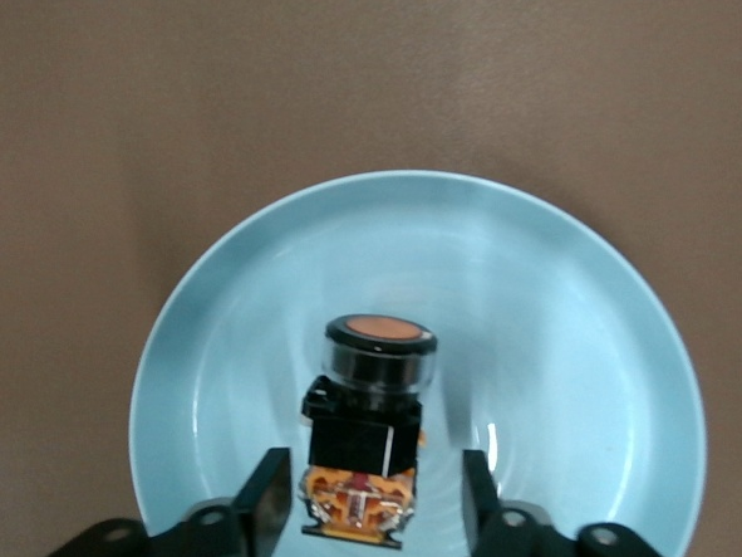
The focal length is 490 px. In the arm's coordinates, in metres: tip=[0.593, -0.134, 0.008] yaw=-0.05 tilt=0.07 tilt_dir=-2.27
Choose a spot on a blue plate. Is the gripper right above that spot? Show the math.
Blue plate: pixel (589, 313)
Going straight down, the gripper lands at: (375, 490)
Gap right in the image ≈ 0.072 m
Gap up in the image ≈ 0.058 m
Image right, in the arm's axes = (cos(yaw), sin(yaw)) = (cos(-0.05), sin(-0.05)) = (0.999, -0.050)
Image up, in the arm's axes = (-sin(yaw), cos(yaw)) = (0.050, 0.999)
Move = gap right × image right + gap up × image up = 0.072 × (0.999, -0.050) + 0.058 × (0.050, 0.999) = (0.075, 0.054) m
New position = tip + move = (0.593, -0.134) + (0.075, 0.054) = (0.668, -0.080) m
Distance to move = √(0.075² + 0.054²) = 0.092 m
Lined up (within 0.02 m)? 0.092 ≥ 0.02, so no
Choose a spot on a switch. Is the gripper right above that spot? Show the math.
Switch: pixel (368, 431)
Going straight down, the gripper lands at: (375, 490)
Gap right in the image ≈ 0.001 m
Gap up in the image ≈ 0.027 m
Image right, in the arm's axes = (cos(yaw), sin(yaw)) = (cos(-0.05), sin(-0.05)) = (0.999, -0.050)
Image up, in the arm's axes = (-sin(yaw), cos(yaw)) = (0.050, 0.999)
Move = gap right × image right + gap up × image up = 0.001 × (0.999, -0.050) + 0.027 × (0.050, 0.999) = (0.002, 0.027) m
New position = tip + move = (0.593, -0.134) + (0.002, 0.027) = (0.595, -0.107) m
Distance to move = √(0.002² + 0.027²) = 0.027 m
Lined up (within 0.02 m)? 0.027 ≥ 0.02, so no
